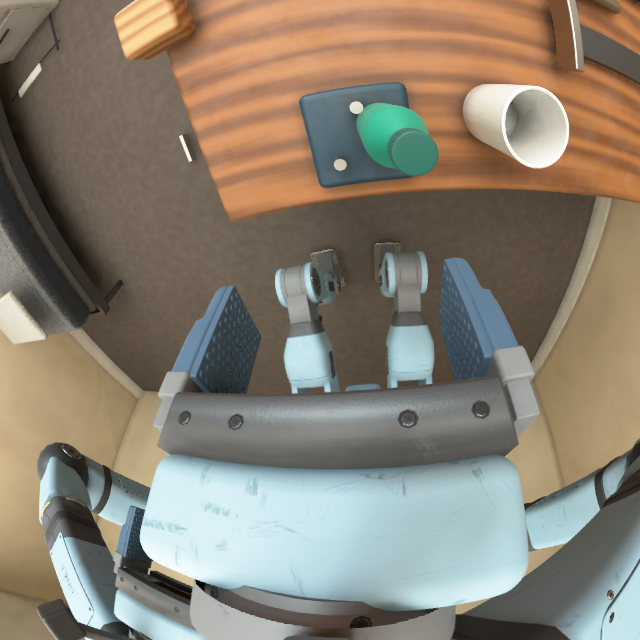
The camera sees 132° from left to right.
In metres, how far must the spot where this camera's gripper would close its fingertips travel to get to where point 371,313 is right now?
1.49

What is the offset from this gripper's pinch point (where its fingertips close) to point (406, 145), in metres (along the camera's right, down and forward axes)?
(0.044, -0.101, 0.015)

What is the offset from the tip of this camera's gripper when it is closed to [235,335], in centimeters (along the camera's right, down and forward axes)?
(-4.8, 1.6, -0.8)

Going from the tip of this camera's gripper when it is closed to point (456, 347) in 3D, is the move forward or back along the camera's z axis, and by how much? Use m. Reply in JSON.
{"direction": "back", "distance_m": 0.028}

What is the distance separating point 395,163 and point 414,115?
0.245 feet

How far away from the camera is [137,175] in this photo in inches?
40.55

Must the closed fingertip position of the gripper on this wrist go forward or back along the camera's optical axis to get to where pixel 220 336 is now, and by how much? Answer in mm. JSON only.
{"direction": "back", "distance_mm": 21}

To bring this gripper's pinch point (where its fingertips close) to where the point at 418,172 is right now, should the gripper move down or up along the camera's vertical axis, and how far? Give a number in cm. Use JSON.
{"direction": "up", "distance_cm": 8.8}

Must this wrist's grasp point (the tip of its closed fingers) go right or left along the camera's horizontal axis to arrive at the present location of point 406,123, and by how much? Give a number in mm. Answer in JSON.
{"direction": "right", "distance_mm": 55}

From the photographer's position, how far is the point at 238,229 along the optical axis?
125.6 cm

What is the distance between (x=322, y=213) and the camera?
117.5 centimetres

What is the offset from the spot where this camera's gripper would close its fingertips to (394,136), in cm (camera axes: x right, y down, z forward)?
(3.8, -11.1, 1.9)

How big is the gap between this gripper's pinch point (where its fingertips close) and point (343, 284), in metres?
1.31

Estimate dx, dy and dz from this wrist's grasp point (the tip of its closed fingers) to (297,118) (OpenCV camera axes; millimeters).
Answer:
(-40, -263, 176)

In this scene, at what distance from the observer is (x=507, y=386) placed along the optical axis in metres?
0.06

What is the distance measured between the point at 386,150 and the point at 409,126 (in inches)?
1.06

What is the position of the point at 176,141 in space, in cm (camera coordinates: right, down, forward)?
(-62.6, -77.9, 92.8)

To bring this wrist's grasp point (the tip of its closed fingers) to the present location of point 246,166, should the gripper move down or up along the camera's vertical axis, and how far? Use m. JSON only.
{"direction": "up", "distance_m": 0.219}

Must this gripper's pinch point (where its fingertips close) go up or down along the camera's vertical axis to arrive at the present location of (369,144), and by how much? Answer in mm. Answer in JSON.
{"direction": "up", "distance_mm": 137}

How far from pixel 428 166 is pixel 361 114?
0.16 metres
